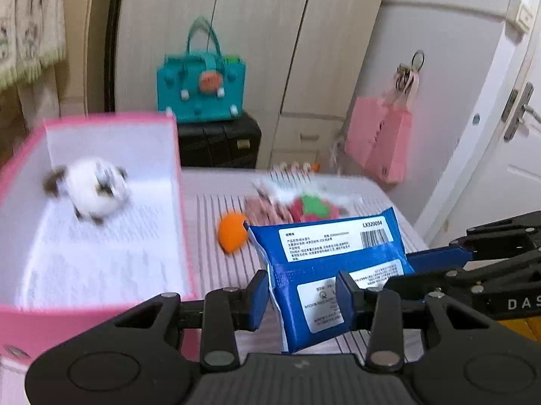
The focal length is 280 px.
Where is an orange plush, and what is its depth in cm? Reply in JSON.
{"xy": [232, 235], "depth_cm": 32.2}
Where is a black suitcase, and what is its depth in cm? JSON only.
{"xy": [221, 144], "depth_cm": 94.0}
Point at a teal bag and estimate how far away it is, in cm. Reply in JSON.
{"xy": [202, 87], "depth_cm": 80.8}
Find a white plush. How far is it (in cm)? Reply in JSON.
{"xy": [94, 187], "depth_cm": 27.1}
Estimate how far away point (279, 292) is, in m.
0.156
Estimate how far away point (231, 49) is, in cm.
93.6
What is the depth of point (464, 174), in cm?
84.5
